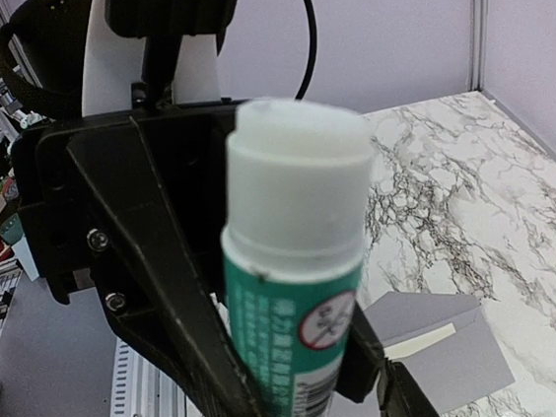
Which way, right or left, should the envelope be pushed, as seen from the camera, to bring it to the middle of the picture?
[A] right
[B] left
[B]
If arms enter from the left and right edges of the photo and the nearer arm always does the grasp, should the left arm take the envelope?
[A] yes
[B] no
[B]
